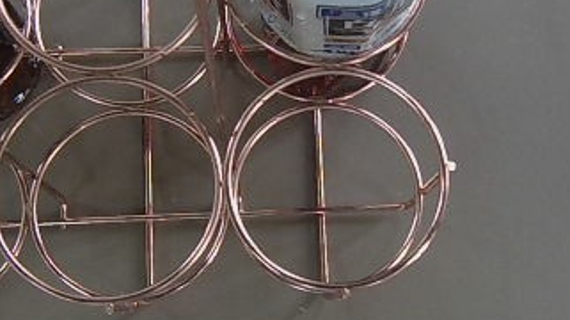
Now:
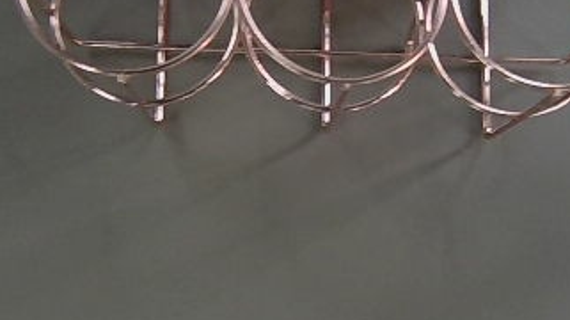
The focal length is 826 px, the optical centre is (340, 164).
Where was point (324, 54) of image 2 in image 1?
[147, 218]
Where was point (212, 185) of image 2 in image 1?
out of view
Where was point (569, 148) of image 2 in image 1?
[417, 298]
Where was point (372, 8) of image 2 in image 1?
[198, 163]
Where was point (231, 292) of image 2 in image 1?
out of view
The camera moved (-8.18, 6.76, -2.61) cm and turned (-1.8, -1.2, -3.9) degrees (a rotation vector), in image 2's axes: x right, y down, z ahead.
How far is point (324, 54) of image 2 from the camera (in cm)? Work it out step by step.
Match in image 1: (147, 218)
Lens distortion: small
Without the rotation = (147, 218) rotated by (1.8, 1.2, 3.9) degrees = (163, 179)
Disparity in x = 163 - 324 = -161 px
Pixels from centre = 163 - 340 = -177 px
Depth = (focal length * move right - pixels from centre * move ahead) / disparity = (826 * (-8.18) - (-177) * (-2.61)) / (-161) = (-6756.68 - 461.97) / (-161) = -7218.65 / (-161) = 44.8 cm
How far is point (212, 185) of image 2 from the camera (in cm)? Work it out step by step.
Match in image 1: out of view, so can't triangulate
Depth by eye ≈ 43.5 cm
